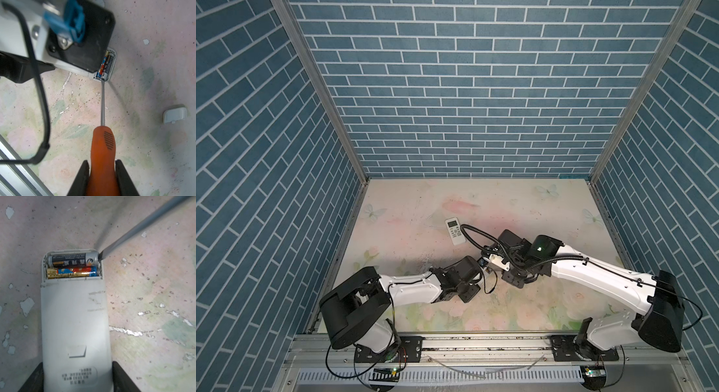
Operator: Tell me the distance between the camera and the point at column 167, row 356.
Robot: 10.5cm
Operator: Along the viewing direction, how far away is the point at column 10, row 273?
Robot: 9.8cm
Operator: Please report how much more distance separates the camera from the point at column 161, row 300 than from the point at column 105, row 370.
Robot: 3.2cm
